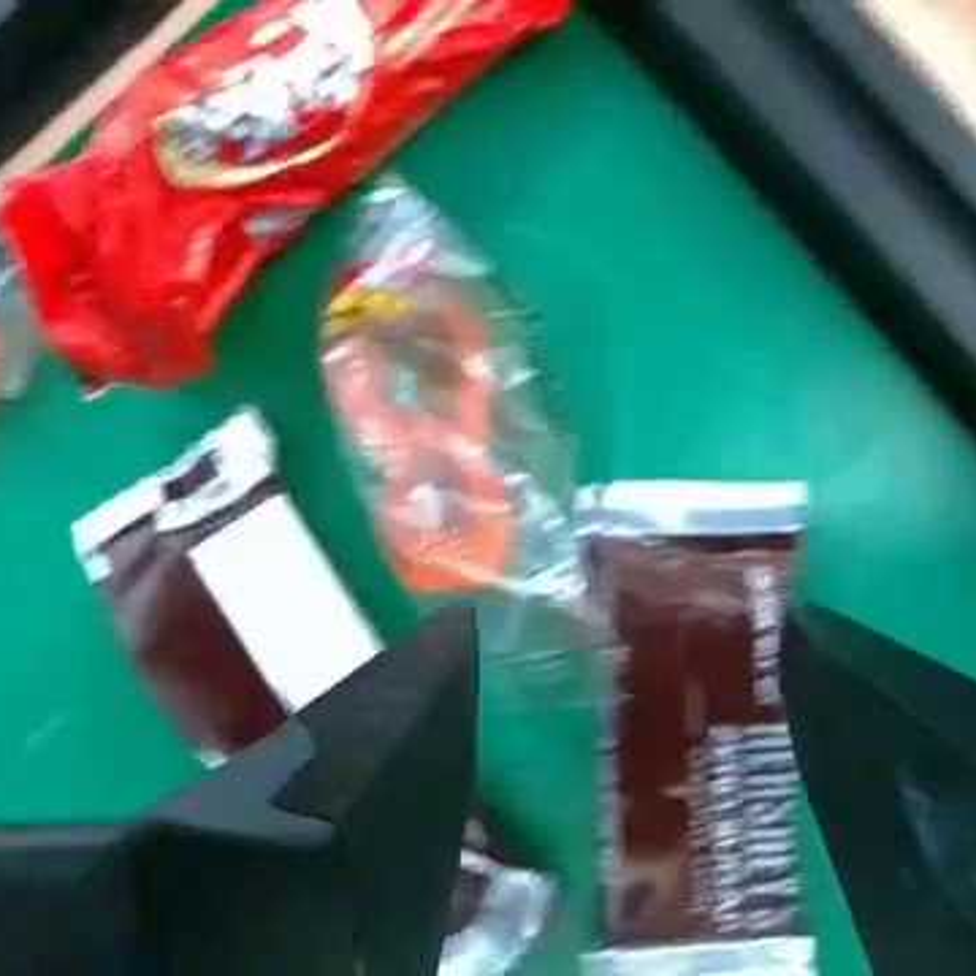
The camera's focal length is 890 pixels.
Would a straight-line move of 0.19 m from the gripper's fingertips be too short to reach the red wrapper at (272, 109)? -> no
In this photo, with respect to the red wrapper at (272, 109), does the dark brown chocolate packet at (689, 540) appear left or right? -> right
Starting at the red wrapper at (272, 109) in the picture, would you move down or up to reach the dark brown chocolate packet at (689, 540)? -> down
